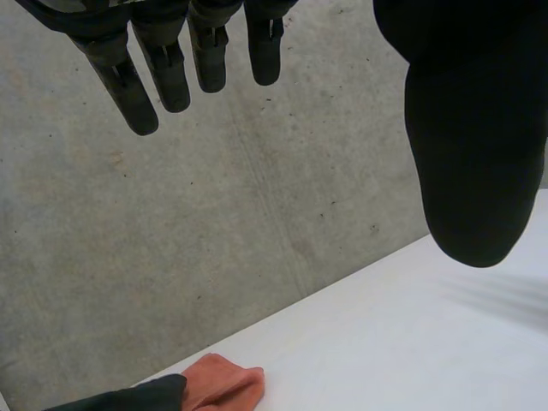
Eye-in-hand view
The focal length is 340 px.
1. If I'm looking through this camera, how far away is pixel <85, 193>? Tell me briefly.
Roughly 61.3 centimeters from the viewpoint.
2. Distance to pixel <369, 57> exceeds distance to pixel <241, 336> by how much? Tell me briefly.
About 10.9 centimeters.
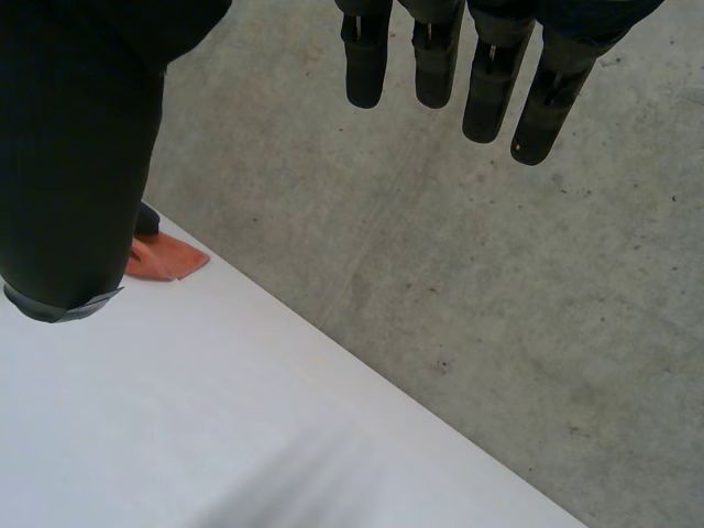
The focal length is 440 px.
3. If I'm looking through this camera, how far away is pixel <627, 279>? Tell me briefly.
Roughly 58.7 centimeters from the viewpoint.
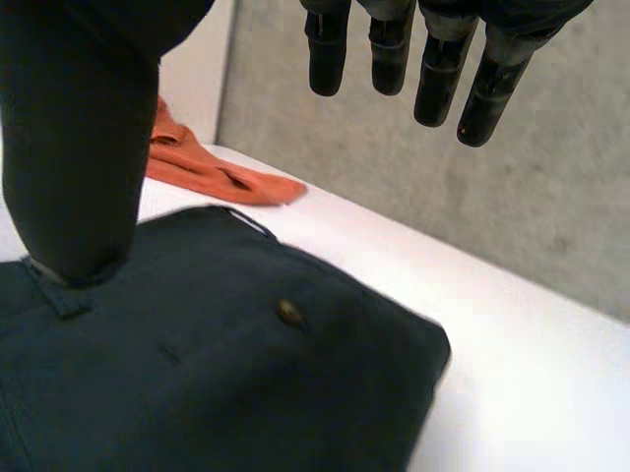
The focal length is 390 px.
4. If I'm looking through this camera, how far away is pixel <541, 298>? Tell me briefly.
Roughly 55.5 centimeters from the viewpoint.
